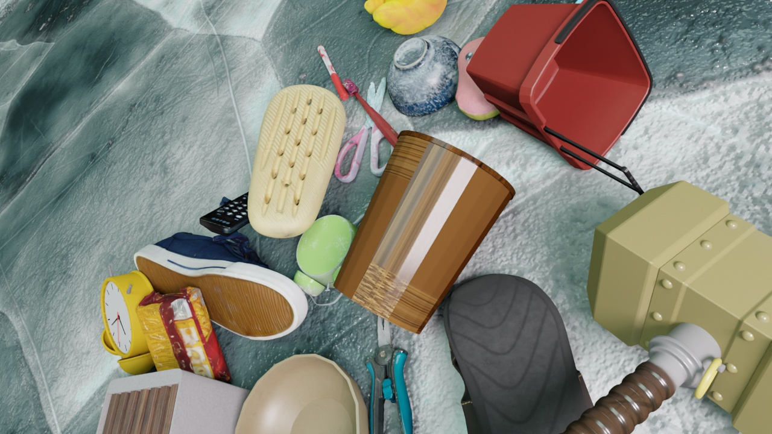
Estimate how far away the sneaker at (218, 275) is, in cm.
71.1
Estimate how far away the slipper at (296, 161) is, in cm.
72.7
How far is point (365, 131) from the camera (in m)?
0.73
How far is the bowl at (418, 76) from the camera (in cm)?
71.0
